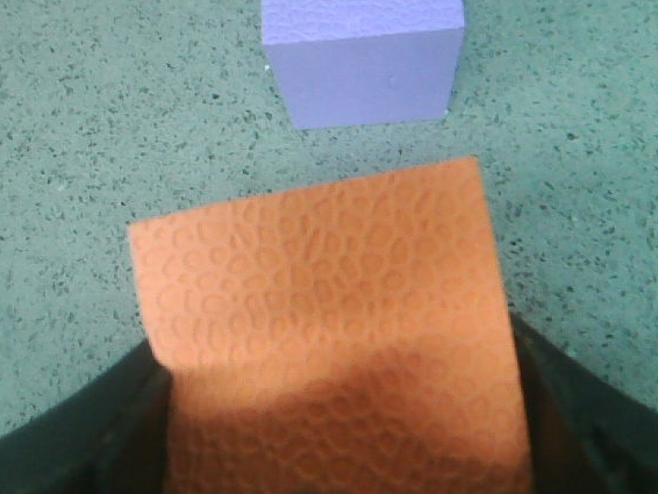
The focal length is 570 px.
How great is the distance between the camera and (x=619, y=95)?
0.708 feet

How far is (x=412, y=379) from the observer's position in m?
0.093

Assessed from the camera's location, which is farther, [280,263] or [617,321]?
[617,321]

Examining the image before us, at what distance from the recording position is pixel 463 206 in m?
0.095

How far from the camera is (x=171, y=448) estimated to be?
0.307 ft

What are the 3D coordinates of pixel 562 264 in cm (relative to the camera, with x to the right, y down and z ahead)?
(8.3, 0.6, 20.3)

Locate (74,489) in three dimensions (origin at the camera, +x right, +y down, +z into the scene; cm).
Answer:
(-2.9, 2.8, 6.8)

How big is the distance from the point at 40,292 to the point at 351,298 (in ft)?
0.562

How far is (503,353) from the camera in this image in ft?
0.304

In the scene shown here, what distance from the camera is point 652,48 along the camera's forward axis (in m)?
0.219

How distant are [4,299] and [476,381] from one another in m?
0.197

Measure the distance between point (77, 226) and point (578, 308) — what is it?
190mm

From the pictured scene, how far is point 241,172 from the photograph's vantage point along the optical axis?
22.5 cm

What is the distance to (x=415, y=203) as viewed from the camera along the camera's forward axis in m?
0.095

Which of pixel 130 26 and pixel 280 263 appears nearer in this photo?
pixel 280 263

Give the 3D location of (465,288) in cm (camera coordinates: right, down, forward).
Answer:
(2.2, 0.7, 9.4)

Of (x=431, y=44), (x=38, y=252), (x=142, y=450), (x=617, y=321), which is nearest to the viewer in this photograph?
(x=142, y=450)

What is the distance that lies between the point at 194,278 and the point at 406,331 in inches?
1.41

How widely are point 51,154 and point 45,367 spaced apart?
0.086m

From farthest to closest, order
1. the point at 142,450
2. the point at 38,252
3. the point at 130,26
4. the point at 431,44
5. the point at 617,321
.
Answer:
the point at 130,26
the point at 38,252
the point at 617,321
the point at 431,44
the point at 142,450

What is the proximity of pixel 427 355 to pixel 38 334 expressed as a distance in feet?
0.579

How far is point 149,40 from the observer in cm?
24.5

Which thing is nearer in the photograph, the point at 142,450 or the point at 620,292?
the point at 142,450
